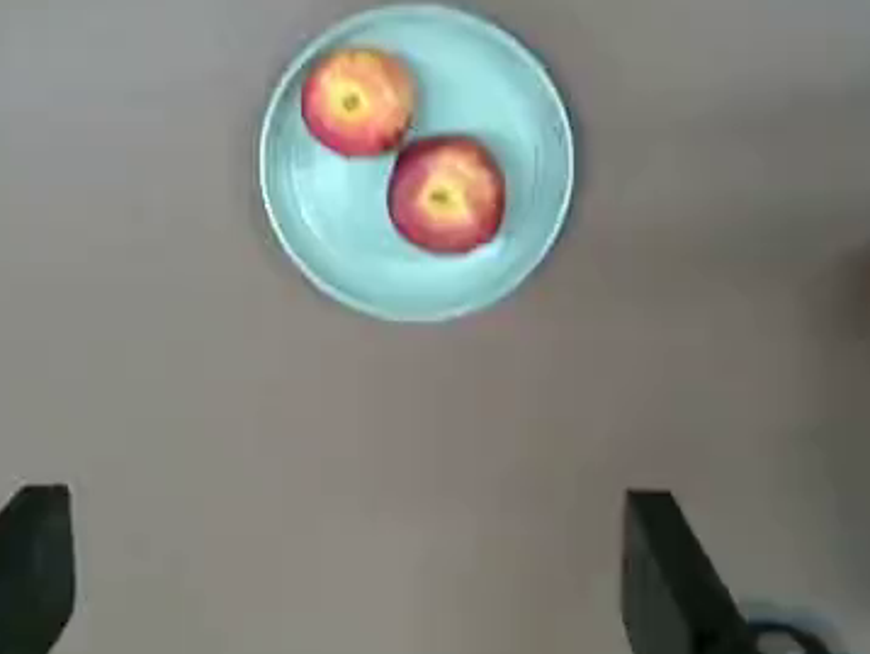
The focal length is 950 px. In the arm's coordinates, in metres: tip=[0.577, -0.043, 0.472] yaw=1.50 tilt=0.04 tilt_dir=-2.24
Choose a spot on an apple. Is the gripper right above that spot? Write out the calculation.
Apple: at (443, 185)
Spot straight below the gripper: (421, 211)
Gap right in the image ≈ 0.013 m
Gap up in the image ≈ 0.016 m
Image right, in the arm's axes = (cos(yaw), sin(yaw)) = (cos(1.50), sin(1.50)) = (0.071, 0.997)
Image up, in the arm's axes = (-sin(yaw), cos(yaw)) = (-0.997, 0.071)
Move = gap right · image right + gap up · image up = 0.013 · (0.071, 0.997) + 0.016 · (-0.997, 0.071) = (-0.015, 0.014) m
Target = tip + move = (0.577, -0.043) + (-0.015, 0.014) = (0.562, -0.029) m
Length of the move = √((-0.015)² + 0.014²) = 0.021 m
Lined up (within 0.02 m)? 0.021 ≥ 0.02, so no
